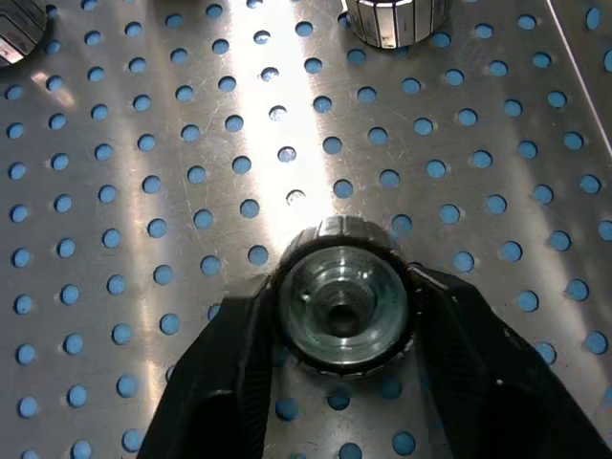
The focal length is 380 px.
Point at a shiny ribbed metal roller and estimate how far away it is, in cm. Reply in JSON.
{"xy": [385, 24], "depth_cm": 12.5}
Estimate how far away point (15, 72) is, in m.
0.145
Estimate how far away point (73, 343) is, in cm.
11.7
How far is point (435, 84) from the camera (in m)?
0.128
